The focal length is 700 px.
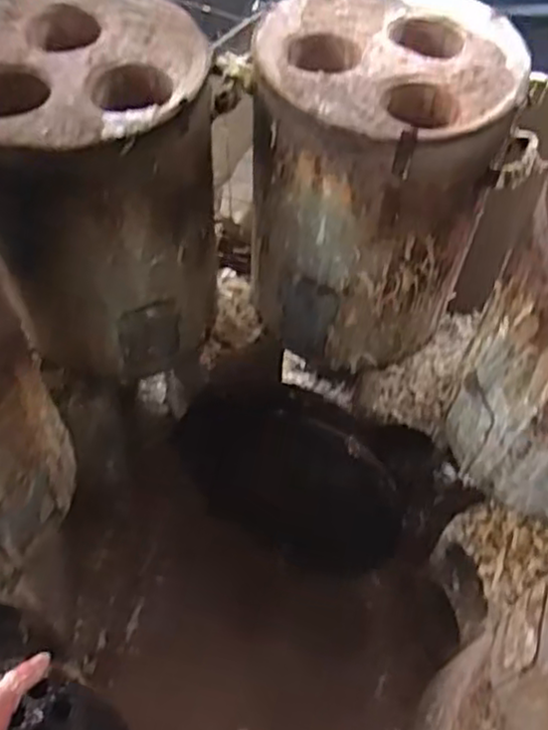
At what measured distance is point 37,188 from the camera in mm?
892

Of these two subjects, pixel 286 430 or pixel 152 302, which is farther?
pixel 286 430

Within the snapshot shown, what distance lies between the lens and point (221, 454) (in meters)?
1.33

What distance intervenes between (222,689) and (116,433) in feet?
1.77

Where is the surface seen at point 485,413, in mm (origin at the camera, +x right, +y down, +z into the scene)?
(313, 74, 1031)

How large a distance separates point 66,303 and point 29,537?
1.170 feet

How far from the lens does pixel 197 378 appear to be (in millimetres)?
1264

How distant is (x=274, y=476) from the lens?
52.93 inches

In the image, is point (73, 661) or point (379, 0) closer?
point (379, 0)

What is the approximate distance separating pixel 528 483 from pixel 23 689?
32.72 inches

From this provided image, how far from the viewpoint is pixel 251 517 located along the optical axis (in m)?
1.35

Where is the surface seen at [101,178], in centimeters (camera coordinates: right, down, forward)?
(-21.4, -22.9, 89.4)

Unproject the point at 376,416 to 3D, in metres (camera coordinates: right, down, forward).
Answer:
(0.179, 0.092, 1.219)

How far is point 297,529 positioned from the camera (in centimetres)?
135.0

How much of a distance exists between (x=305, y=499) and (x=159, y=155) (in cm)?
71.4

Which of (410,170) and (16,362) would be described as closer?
(16,362)

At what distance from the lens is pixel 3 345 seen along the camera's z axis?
79.8 cm

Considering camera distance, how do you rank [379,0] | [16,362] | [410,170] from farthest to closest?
[379,0]
[410,170]
[16,362]

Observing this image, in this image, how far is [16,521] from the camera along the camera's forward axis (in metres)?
0.92

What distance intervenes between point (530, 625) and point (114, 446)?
86.2 centimetres

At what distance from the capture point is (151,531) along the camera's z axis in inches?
54.72

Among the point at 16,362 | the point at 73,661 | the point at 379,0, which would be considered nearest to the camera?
the point at 16,362

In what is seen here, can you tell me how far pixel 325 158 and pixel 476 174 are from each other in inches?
8.44
